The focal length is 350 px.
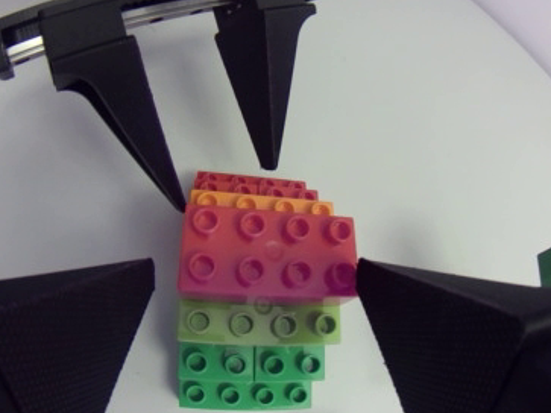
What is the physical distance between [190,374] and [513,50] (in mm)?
596

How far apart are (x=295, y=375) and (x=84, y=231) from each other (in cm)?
13.9

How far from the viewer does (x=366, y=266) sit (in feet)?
0.351

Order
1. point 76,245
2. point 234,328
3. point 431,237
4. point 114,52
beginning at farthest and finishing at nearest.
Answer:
1. point 431,237
2. point 76,245
3. point 234,328
4. point 114,52

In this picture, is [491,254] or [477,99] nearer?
[491,254]

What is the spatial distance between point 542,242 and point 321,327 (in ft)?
0.871

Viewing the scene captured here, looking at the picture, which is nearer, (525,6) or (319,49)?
(319,49)

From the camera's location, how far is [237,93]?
0.169 meters

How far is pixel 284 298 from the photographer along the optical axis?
0.381 ft

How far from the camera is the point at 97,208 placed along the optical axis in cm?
18.7

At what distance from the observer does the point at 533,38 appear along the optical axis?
42.4cm

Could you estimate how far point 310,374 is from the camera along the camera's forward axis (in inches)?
5.43

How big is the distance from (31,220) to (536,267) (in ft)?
1.270

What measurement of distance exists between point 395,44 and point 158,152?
301mm

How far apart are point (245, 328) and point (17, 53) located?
0.135 meters

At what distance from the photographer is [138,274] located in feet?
0.331

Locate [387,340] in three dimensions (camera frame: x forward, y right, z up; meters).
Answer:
(0.090, 0.032, -0.039)

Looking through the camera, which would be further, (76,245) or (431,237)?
(431,237)

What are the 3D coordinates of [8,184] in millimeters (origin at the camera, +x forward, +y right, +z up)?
(177, -175, 11)

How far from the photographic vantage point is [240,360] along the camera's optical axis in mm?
132

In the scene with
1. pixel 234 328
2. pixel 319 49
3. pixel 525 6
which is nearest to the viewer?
pixel 234 328

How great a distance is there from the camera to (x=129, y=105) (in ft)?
0.367

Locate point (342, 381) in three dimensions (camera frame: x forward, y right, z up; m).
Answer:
(0.175, 0.038, -0.099)
